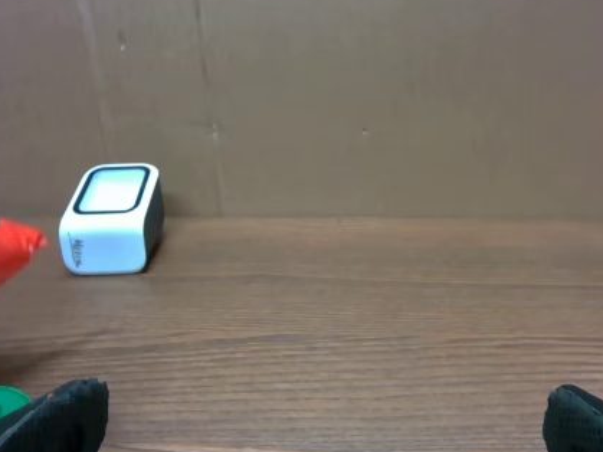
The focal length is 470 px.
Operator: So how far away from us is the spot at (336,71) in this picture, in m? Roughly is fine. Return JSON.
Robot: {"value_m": 0.56}
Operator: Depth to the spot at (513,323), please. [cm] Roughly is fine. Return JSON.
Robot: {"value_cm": 41}
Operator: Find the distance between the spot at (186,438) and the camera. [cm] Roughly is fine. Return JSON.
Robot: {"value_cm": 31}
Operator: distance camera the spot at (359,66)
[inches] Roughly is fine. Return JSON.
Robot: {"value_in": 22}
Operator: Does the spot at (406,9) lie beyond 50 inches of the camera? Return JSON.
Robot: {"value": false}
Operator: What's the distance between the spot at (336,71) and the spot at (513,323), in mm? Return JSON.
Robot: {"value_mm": 344}
